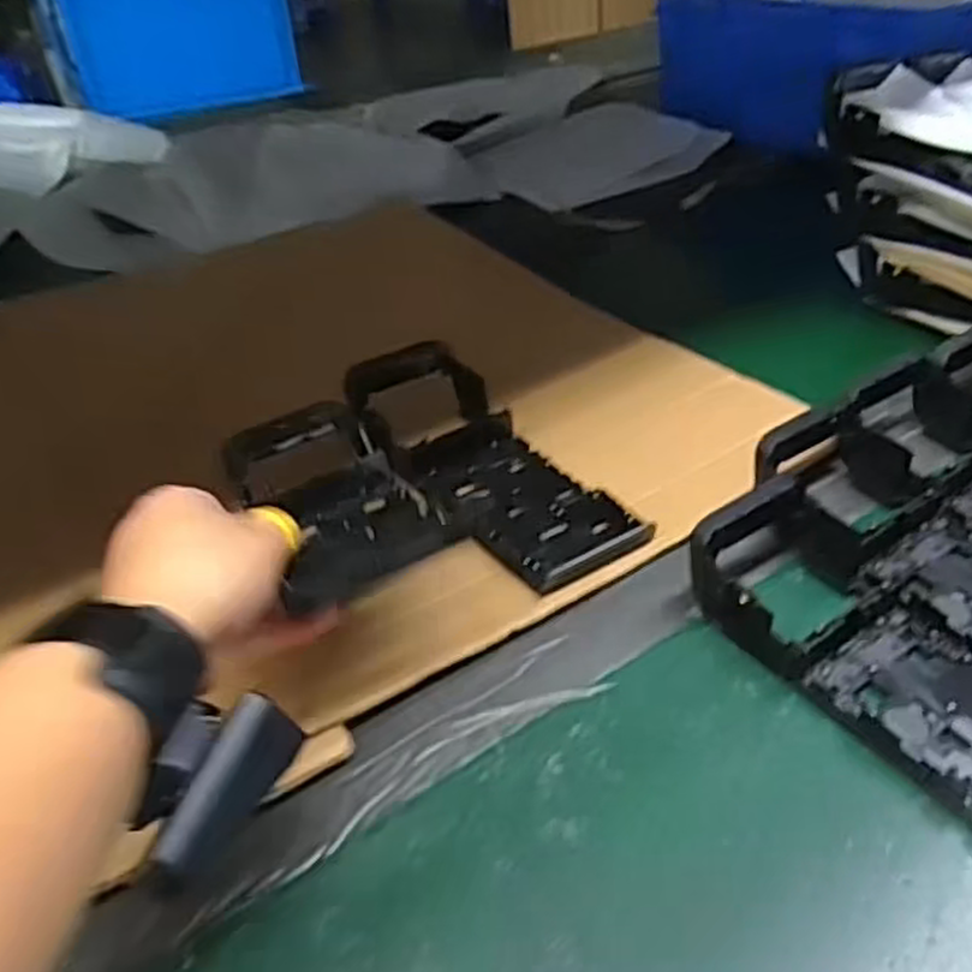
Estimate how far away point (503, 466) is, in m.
0.50
